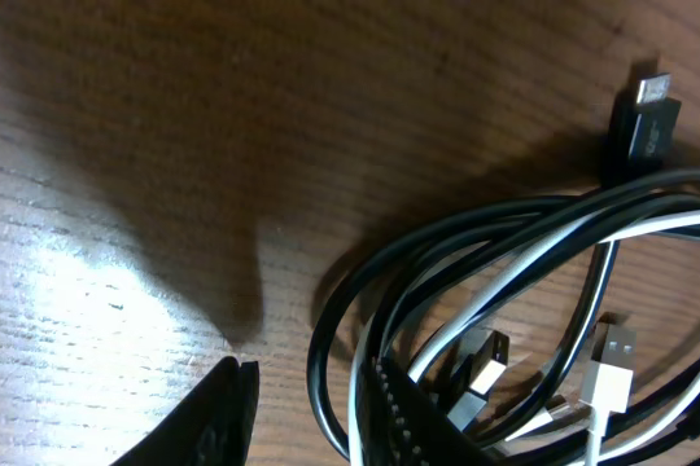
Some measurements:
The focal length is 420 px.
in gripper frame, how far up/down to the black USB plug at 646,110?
5.6 cm up

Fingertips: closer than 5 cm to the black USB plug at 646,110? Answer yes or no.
No

